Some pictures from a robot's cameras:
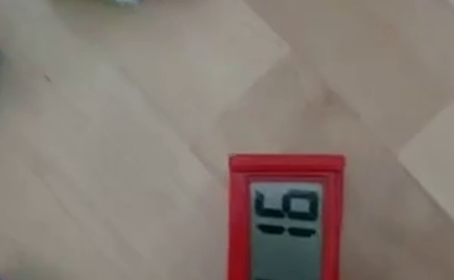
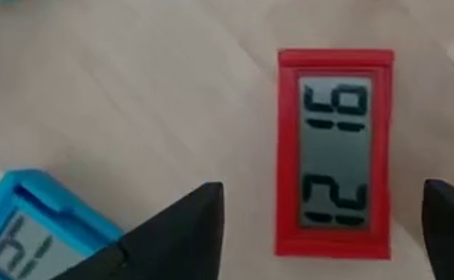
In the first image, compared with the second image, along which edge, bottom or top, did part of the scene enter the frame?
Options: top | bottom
top
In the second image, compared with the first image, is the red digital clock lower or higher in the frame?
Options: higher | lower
higher
